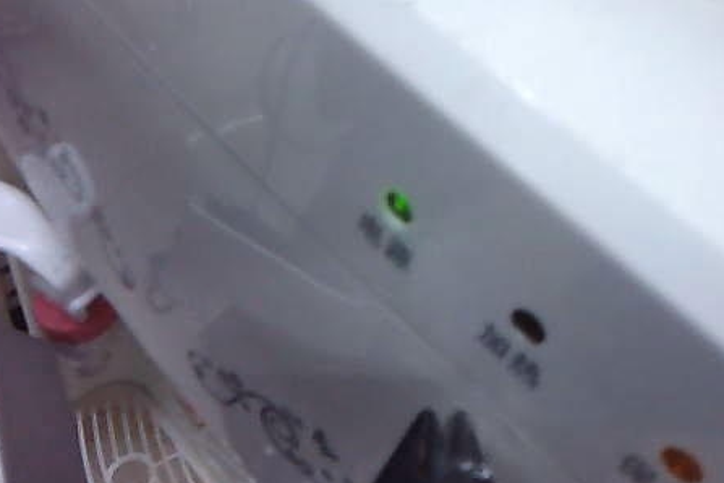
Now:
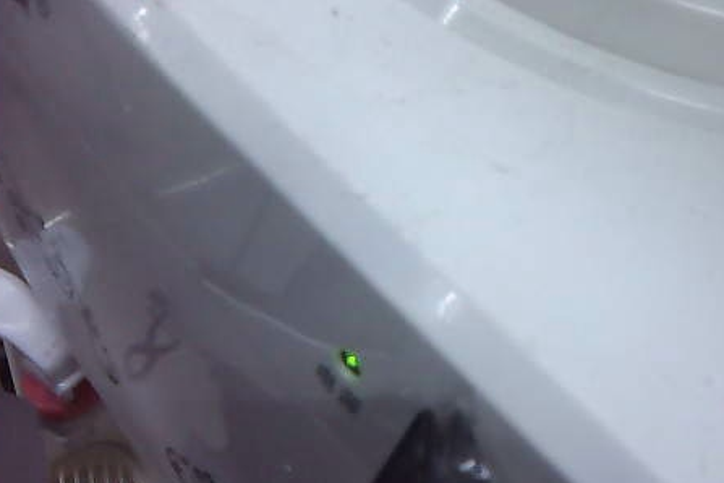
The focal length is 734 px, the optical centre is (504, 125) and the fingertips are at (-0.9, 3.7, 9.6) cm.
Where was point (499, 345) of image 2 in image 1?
[576, 156]
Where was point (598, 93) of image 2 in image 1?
out of view
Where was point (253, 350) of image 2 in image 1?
[285, 217]
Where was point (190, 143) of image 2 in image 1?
out of view
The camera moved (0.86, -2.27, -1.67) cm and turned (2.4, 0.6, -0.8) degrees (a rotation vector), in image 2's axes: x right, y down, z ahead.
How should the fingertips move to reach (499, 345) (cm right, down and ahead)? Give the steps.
Match in image 1: (576, 156)
Lens distortion: small
With the camera's turn undone = (576, 156) rotated by (-2.4, -0.6, 0.8) degrees = (568, 188)
Parallax in y = 188 - 345 = -157 px
Pixels from centre = 188 - 125 = 63 px
Depth = (focal length · move down - pixels from centre · move ahead) / parallax = (734 · (-2.27) - 63 · (-1.67)) / (-157) = (-1666.18 - (-105.21)) / (-157) = -1560.97 / (-157) = 9.9 cm
Right of the camera = (x - centre x) · depth / focal length = (499 - 504) · 9.9 / 734 = -0.1 cm
Down from the camera = (y - centre y) · depth / focal length = (345 - 125) · 9.9 / 734 = 3.0 cm
From the fingertips = (right, down, depth) - fingertips = (-0.1, 3.0, 9.9) - (-0.9, 3.7, 9.6) = (0.8, -0.7, 0.3) cm
If I closed now, would that point be between the fingertips? maybe
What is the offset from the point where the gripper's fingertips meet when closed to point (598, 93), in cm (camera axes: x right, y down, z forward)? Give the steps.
Match in image 1: out of view, so can't triangulate
Depth ≈ 14.4 cm
Right of the camera = (x - centre x) · depth / focal length = (598 - 504) · 14.4 / 734 = 1.8 cm
Down from the camera = (y - centre y) · depth / focal length = (93 - 125) · 14.4 / 734 = -0.6 cm
From the fingertips = (right, down, depth) - fingertips = (1.8, -0.6, 14.4) - (-0.9, 3.7, 9.6) = (2.7, -4.3, 4.8) cm
If I closed now, would that point be between the fingertips? no
